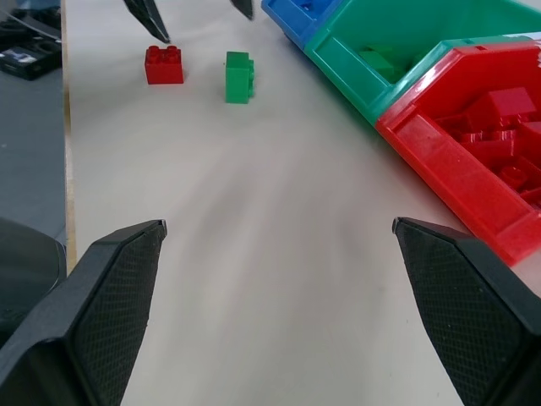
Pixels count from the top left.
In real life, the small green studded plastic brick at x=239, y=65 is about 0.04 meters long.
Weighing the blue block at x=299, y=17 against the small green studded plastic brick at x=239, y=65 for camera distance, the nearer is the small green studded plastic brick.
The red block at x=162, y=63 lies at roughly 0.29 meters from the camera.
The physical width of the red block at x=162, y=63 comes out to 0.03 meters.
